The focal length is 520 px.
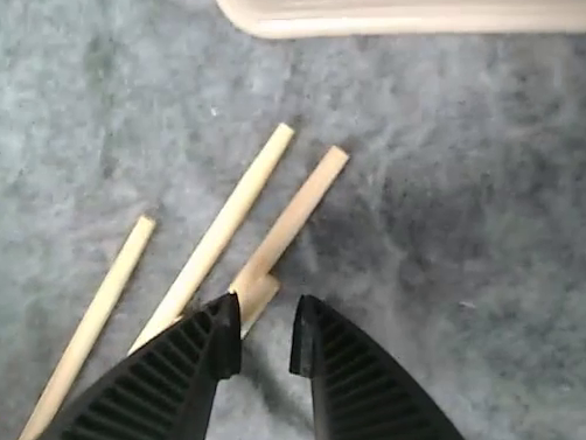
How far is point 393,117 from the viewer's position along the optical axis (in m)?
0.123

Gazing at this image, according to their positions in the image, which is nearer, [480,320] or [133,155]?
[480,320]

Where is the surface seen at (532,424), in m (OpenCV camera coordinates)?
(0.054, 0.046, 0.120)

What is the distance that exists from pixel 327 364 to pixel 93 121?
94mm

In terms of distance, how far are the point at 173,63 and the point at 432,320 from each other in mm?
92

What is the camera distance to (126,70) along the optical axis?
0.142 m

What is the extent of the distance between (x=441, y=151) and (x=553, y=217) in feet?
0.090

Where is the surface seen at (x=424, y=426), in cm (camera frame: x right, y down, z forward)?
(2.2, 3.4, 8.8)

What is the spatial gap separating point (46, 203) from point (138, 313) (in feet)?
0.140

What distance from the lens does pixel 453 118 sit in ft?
0.392

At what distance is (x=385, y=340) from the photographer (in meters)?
0.127

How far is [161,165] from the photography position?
141 millimetres

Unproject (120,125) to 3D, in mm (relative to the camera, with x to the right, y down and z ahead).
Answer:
(-47, -26, 144)

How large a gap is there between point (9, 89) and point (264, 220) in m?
0.088

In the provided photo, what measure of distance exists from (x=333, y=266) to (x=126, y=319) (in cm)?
6.1

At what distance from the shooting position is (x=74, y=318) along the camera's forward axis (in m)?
0.151

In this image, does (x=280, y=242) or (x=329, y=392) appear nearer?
(x=329, y=392)

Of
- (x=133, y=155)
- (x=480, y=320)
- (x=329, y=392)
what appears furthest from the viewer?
(x=133, y=155)

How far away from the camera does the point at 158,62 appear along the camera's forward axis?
0.458 feet

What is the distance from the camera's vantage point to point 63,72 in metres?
0.148

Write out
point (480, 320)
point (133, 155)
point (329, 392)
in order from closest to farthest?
point (329, 392), point (480, 320), point (133, 155)

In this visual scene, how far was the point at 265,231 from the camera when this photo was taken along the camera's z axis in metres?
0.133

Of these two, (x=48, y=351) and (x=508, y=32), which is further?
(x=48, y=351)
